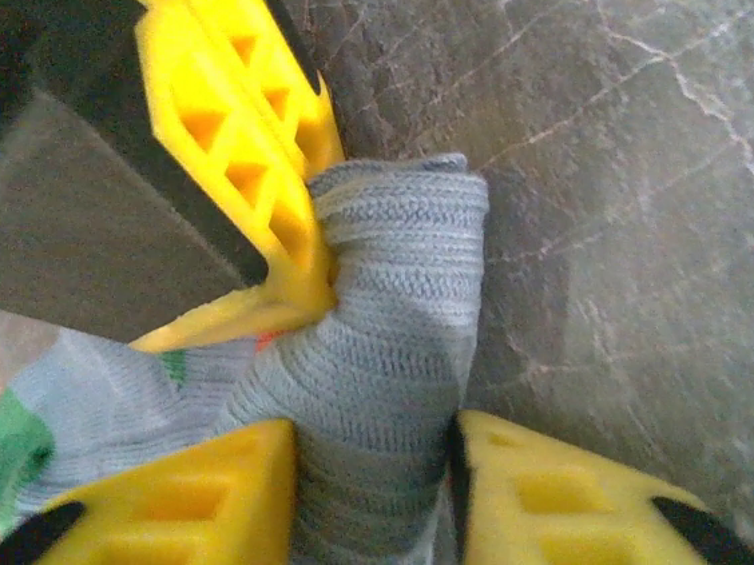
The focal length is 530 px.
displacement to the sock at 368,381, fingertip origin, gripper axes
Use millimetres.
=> Looks like 2 millimetres to the left, 14 millimetres up and 1 millimetre back.
